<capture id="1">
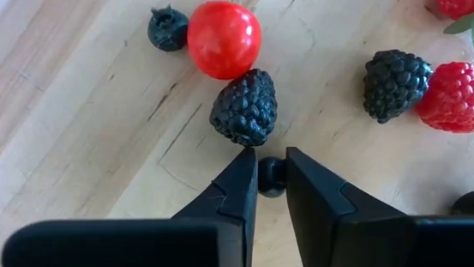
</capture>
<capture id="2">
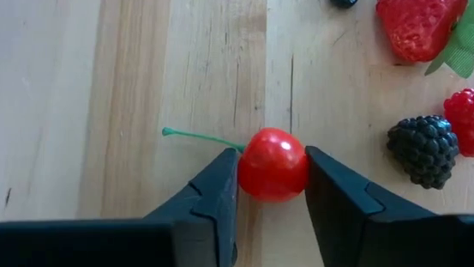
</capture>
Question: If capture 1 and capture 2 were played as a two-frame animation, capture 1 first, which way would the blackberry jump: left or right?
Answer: right

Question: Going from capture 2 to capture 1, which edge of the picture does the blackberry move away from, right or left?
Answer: right

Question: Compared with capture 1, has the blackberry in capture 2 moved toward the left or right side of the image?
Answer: right

